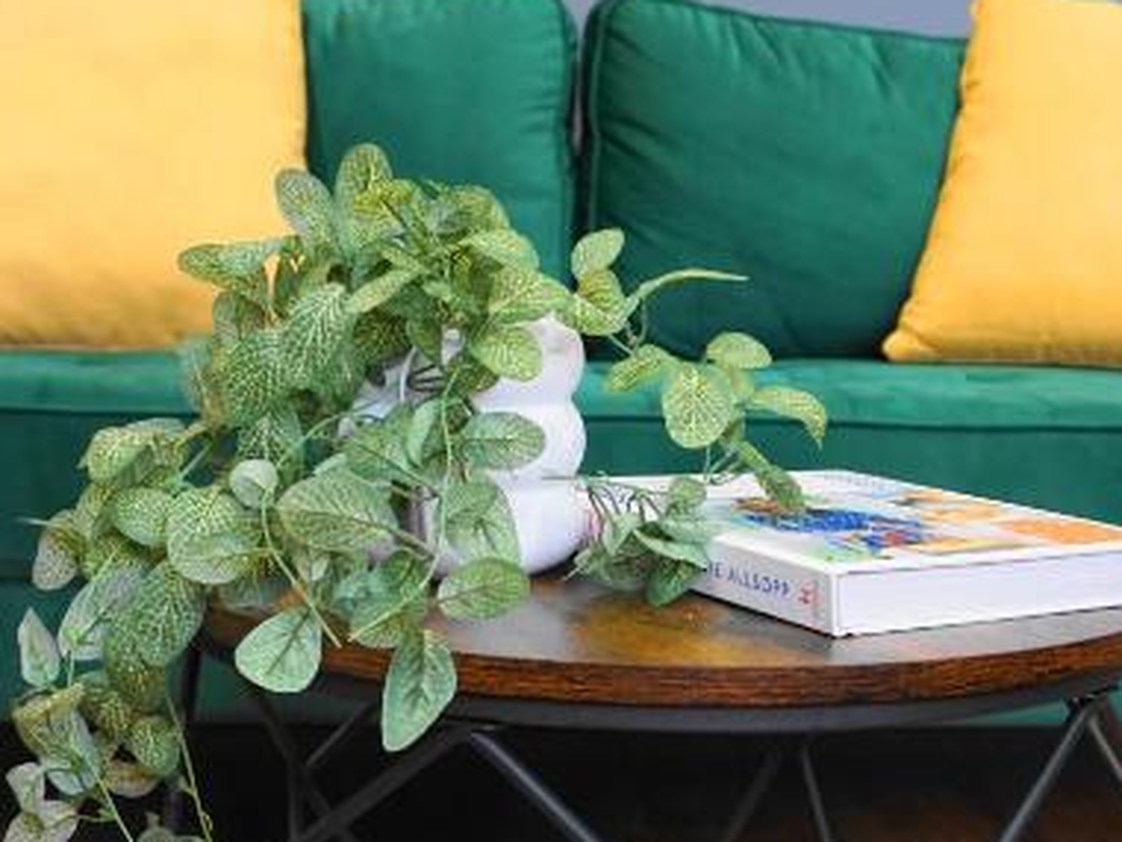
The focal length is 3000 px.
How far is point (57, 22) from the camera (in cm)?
267.5
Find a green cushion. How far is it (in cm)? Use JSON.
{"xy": [767, 166], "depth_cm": 282.2}
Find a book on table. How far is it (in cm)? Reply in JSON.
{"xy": [920, 554], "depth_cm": 149.8}
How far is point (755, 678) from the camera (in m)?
1.406
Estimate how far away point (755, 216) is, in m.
2.814
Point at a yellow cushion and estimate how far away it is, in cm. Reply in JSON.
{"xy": [66, 142], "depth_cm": 262.5}
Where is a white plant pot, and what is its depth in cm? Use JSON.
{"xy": [558, 457], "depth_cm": 159.5}
